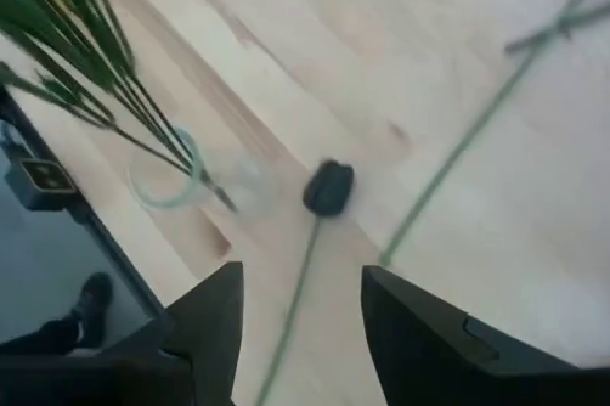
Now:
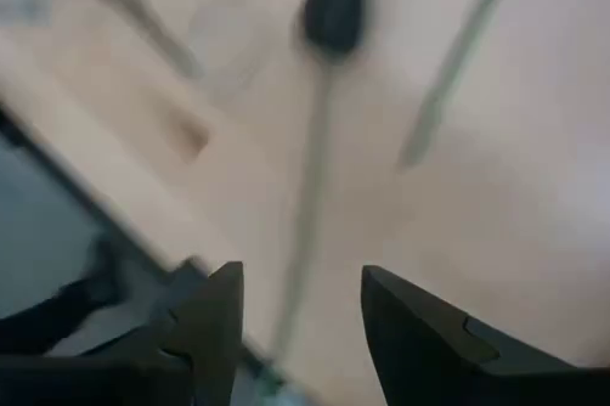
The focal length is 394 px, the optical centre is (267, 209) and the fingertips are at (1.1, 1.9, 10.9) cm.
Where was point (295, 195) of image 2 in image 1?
[287, 299]
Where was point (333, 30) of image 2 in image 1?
[326, 202]
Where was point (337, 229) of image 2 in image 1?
[314, 327]
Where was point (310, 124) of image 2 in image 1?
[303, 254]
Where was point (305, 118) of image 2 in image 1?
[300, 249]
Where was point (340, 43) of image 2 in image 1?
[329, 211]
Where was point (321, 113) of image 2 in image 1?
[311, 248]
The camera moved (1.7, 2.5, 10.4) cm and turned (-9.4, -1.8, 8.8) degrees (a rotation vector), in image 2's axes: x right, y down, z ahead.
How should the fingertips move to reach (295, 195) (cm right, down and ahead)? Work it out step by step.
Same point in image 1: (287, 299)
Lens distortion: small
Corrected for the turn = (287, 299) rotated by (9.4, 1.8, -8.8) degrees = (307, 228)
Parallax in y = 228 - 195 = 33 px
Pixels from centre = 228 - 209 = 19 px
Depth = (focal length · move down - pixels from centre · move ahead) / parallax = (394 · 2.5 - 19 · 10.4) / 33 = (985 - 197.6) / 33 = 787.4 / 33 = 23.9 cm
Right of the camera = (x - centre x) · depth / focal length = (295 - 267) · 23.9 / 394 = 1.7 cm
Down from the camera = (y - centre y) · depth / focal length = (195 - 209) · 23.9 / 394 = -0.8 cm
Offset = (right, down, depth) - fingertips = (1.7, -0.8, 23.9) - (1.1, 1.9, 10.9) = (0.6, -2.7, 13.0) cm
Between the fingers? no
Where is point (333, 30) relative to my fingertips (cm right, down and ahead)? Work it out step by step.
Same point in image 1: (326, 202)
Lens distortion: small
Corrected for the turn = (326, 202) rotated by (9.4, 1.8, -8.8) degrees = (333, 126)
Parallax in y = 126 - 30 = 96 px
Pixels from centre = 126 - 209 = -83 px
Depth = (focal length · move down - pixels from centre · move ahead) / parallax = (394 · 2.5 - (-83) · 10.4) / 96 = (985 - (-863.2)) / 96 = 1848.2 / 96 = 19.3 cm
Right of the camera = (x - centre x) · depth / focal length = (333 - 267) · 19.3 / 394 = 3.2 cm
Down from the camera = (y - centre y) · depth / focal length = (30 - 209) · 19.3 / 394 = -8.8 cm
Offset = (right, down, depth) - fingertips = (3.2, -8.8, 19.3) - (1.1, 1.9, 10.9) = (2.1, -10.7, 8.4) cm
Between the fingers? no
